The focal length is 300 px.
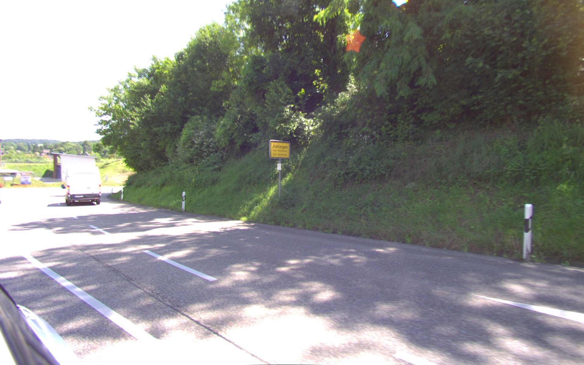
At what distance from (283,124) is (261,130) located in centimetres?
401

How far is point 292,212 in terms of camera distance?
36.6 ft

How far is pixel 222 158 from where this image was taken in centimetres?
2112

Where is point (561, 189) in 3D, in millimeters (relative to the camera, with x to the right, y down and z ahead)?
(5810, 172, 6432)

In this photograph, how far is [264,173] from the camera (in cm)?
1449

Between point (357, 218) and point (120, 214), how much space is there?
11.7 m

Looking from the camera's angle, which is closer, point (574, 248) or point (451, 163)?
point (574, 248)

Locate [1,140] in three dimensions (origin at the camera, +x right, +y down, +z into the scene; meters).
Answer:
(-68.31, -9.61, 72.45)

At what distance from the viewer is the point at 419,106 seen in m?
10.4

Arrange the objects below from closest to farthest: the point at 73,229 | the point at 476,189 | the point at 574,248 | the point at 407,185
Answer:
the point at 574,248 → the point at 476,189 → the point at 407,185 → the point at 73,229

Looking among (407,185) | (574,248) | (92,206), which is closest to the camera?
(574,248)

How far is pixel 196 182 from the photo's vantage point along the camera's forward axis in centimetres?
1940

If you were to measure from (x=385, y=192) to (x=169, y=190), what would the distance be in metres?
17.0

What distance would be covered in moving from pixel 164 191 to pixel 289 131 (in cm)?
1265

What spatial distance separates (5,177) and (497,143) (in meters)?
75.4

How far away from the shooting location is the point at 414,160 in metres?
9.66

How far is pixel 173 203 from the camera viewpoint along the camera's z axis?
1858 centimetres

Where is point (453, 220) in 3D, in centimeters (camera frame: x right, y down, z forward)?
(399, 92, 729)

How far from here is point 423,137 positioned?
10523 millimetres

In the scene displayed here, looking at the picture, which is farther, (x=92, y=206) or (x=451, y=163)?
(x=92, y=206)

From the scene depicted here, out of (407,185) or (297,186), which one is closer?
(407,185)

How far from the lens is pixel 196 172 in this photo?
2115 cm

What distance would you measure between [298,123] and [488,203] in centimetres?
890
